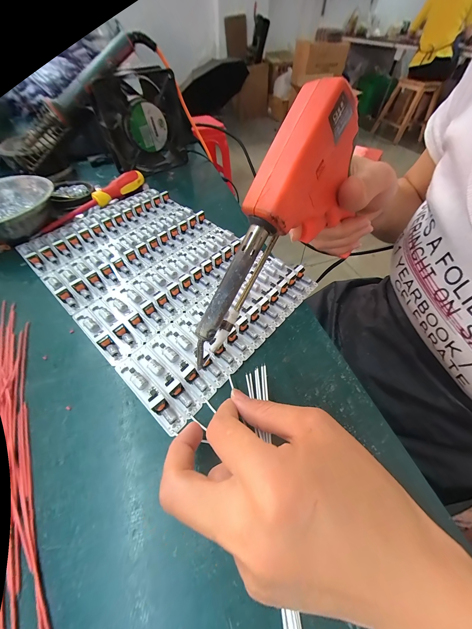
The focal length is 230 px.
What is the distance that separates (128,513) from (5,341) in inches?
7.09

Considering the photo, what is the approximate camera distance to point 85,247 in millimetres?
272

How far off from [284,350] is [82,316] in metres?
0.189

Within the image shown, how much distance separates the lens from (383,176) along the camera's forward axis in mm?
170

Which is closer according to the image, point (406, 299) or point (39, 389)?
point (39, 389)

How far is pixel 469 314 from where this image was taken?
0.180m

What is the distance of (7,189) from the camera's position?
1.032ft

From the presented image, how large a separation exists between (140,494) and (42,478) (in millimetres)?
64

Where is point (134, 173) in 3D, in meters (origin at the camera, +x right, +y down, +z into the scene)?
(-0.154, -0.214, 0.344)

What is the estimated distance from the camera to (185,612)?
0.111 m

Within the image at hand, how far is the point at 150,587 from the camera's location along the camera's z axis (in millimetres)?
116

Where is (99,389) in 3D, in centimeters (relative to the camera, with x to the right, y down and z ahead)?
(-10.6, 5.8, 17.6)

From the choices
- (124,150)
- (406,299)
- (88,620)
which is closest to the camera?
(88,620)

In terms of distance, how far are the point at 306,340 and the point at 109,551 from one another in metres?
0.186

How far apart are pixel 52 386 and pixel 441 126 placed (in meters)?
0.444

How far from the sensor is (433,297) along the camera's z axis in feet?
0.677

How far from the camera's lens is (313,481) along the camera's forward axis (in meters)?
0.087

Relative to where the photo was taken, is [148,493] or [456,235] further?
[456,235]

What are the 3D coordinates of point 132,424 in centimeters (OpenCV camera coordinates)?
(-7.4, 7.8, 16.2)

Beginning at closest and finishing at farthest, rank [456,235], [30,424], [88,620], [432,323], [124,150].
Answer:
[88,620]
[30,424]
[456,235]
[432,323]
[124,150]

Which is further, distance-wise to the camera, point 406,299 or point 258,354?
point 406,299

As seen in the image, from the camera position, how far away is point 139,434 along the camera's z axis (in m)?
0.158

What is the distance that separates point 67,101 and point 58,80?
0.787 m
